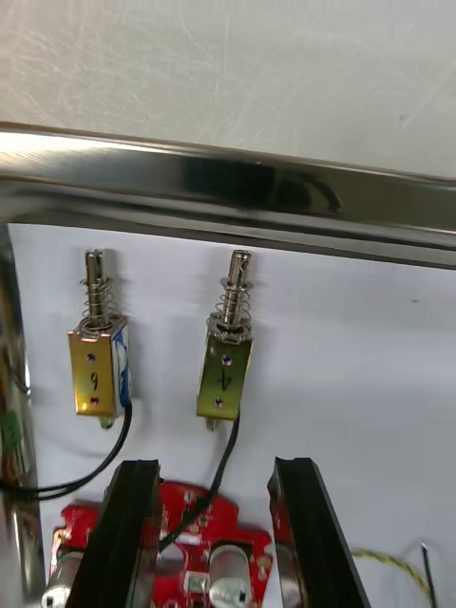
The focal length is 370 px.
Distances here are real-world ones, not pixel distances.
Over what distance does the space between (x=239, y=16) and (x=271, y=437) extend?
133mm

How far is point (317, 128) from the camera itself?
0.104 metres

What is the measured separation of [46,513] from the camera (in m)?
0.153

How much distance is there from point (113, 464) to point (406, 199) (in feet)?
0.443

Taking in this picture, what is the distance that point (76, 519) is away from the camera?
0.149 metres

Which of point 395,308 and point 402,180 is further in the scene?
point 395,308

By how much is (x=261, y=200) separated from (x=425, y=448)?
0.400ft

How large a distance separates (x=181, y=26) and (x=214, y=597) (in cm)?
18.8

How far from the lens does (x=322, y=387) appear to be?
0.131 m

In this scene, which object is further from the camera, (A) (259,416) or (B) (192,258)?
(A) (259,416)

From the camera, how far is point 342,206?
8.1cm

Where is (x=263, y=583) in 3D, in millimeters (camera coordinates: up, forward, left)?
(-123, 157, -19)

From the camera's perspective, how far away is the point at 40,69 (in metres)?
0.099

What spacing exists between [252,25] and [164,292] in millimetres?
77

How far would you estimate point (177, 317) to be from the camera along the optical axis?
122mm

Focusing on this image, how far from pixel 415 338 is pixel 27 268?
12.9 centimetres

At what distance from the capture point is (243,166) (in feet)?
0.255

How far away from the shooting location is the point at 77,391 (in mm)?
114

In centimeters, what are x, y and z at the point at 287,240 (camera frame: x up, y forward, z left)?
(1.6, 11.2, -2.1)

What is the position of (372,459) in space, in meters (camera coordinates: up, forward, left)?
(-0.064, 0.143, -0.059)

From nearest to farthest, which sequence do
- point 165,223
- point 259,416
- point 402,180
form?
point 402,180 → point 165,223 → point 259,416

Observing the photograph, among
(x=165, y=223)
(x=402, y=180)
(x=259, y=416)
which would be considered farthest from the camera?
(x=259, y=416)

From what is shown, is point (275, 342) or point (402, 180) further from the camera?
point (275, 342)
